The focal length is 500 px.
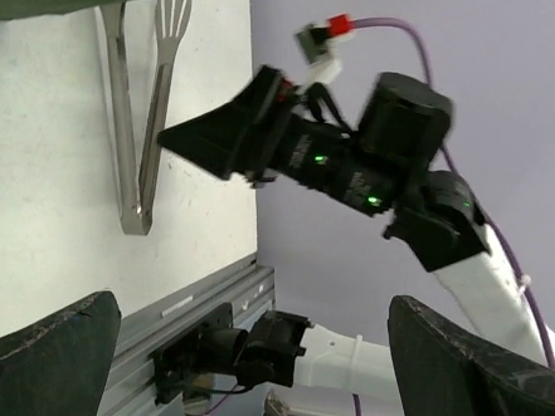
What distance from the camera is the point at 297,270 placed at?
0.900 meters

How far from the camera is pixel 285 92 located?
1.399 ft

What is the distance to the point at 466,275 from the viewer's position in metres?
0.444

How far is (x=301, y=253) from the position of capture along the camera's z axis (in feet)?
2.928

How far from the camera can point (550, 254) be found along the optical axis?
29.95 inches

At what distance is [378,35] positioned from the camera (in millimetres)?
812

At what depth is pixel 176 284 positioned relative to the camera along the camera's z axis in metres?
0.603

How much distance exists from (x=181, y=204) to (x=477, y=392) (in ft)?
1.817

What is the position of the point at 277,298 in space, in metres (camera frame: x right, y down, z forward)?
(0.000, 0.171, 0.922)

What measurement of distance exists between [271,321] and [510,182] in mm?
437

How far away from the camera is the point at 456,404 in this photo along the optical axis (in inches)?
3.63

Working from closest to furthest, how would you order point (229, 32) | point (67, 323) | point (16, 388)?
point (16, 388) → point (67, 323) → point (229, 32)

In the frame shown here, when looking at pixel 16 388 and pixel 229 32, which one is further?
pixel 229 32

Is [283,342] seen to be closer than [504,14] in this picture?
Yes

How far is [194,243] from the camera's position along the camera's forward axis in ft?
2.120

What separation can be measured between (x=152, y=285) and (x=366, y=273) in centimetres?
42.5

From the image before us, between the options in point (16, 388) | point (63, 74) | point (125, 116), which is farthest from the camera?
point (125, 116)

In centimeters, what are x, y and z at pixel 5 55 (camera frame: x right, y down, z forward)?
(-20.1, -11.2, 37.0)

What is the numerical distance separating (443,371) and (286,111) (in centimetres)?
35.2

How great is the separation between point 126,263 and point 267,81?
24.0cm

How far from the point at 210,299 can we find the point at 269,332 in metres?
0.134

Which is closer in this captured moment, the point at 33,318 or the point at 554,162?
the point at 33,318

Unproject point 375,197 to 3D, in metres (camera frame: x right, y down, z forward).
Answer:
(0.085, -0.008, 0.432)
